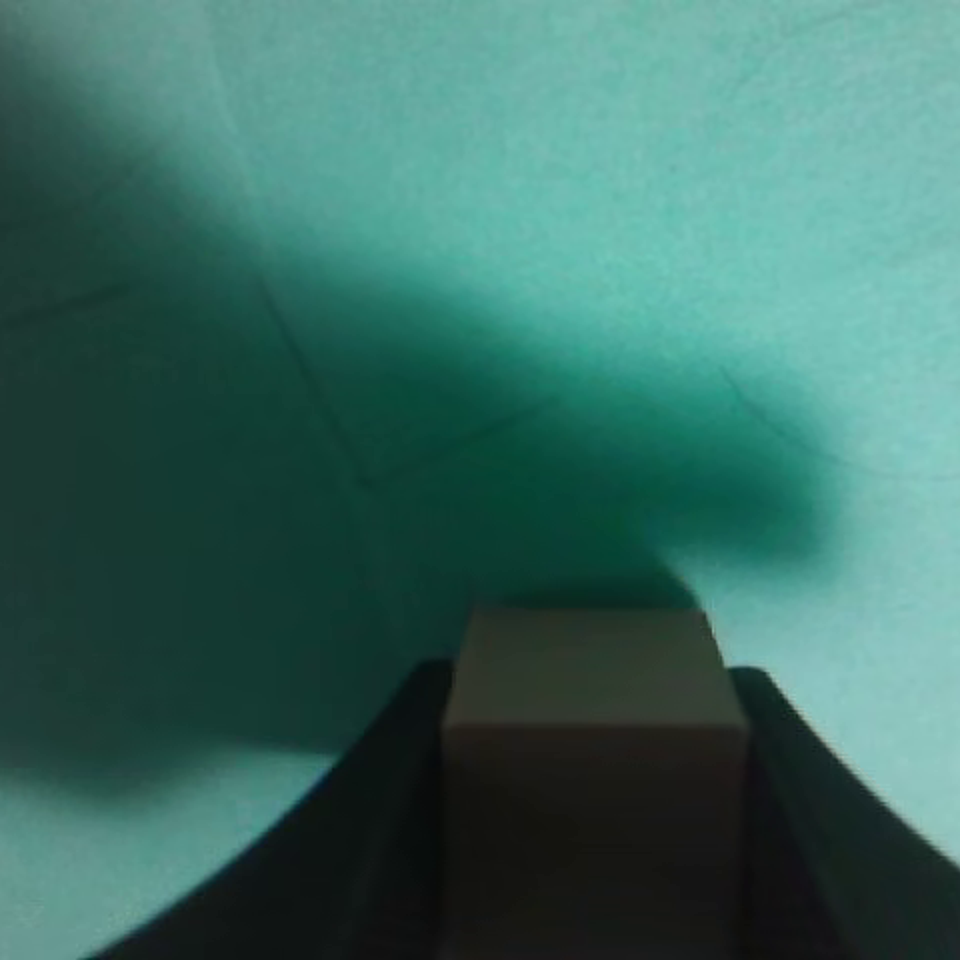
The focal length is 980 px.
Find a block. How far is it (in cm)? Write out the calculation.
Pixel: (595, 729)
Opposite edges: (445, 785), (743, 785)
Apparent size = 743 - 445 = 298 px
Real size: about 2.9 cm
Distance from the camera = focal length * real size / apparent size = 980 * 2.9 / 298 = 9.5 cm
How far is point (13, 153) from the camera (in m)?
0.116
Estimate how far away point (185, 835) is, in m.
0.132
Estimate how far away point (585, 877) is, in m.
0.099
